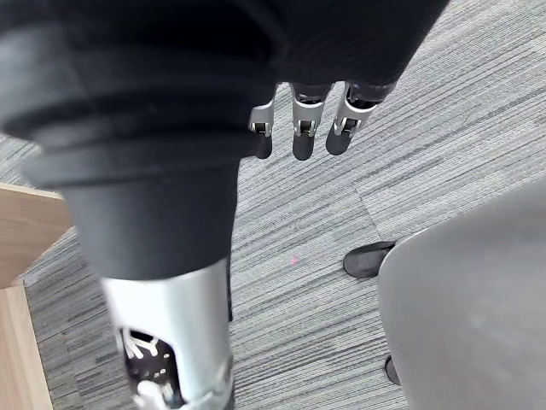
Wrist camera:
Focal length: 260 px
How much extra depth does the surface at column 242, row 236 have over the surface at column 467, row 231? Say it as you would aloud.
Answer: fifty-one centimetres
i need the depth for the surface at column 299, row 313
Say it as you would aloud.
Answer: sixty-one centimetres
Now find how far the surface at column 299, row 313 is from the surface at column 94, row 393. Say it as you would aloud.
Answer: sixty-seven centimetres
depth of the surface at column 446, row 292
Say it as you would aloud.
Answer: fifteen centimetres
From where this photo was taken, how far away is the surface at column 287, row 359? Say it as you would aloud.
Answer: sixty-one centimetres
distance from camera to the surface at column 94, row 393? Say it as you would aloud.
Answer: seventy-five centimetres
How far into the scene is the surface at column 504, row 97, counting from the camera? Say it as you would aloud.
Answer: fifty-three centimetres
